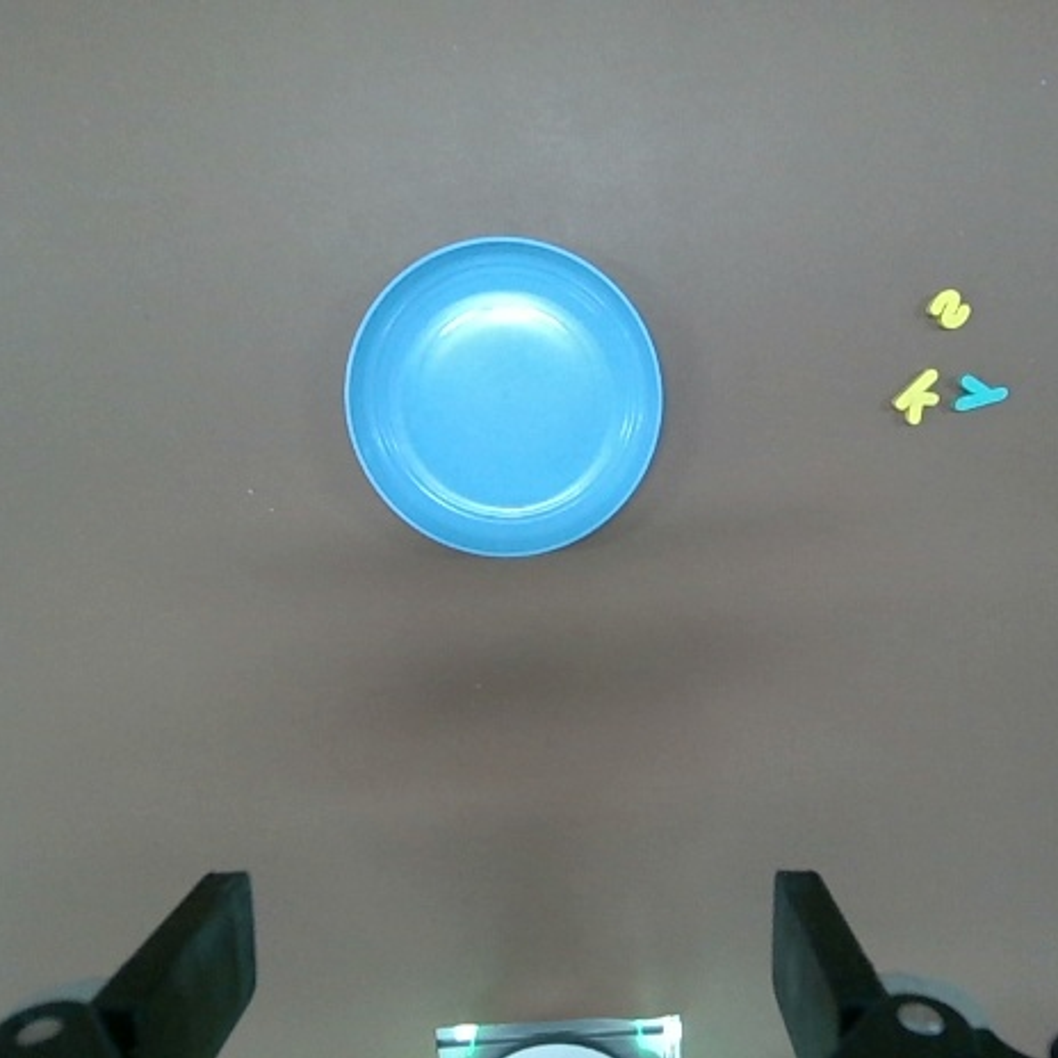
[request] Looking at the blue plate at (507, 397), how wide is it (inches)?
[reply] 7.9 in
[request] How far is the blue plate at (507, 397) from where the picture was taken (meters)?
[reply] 0.569 m
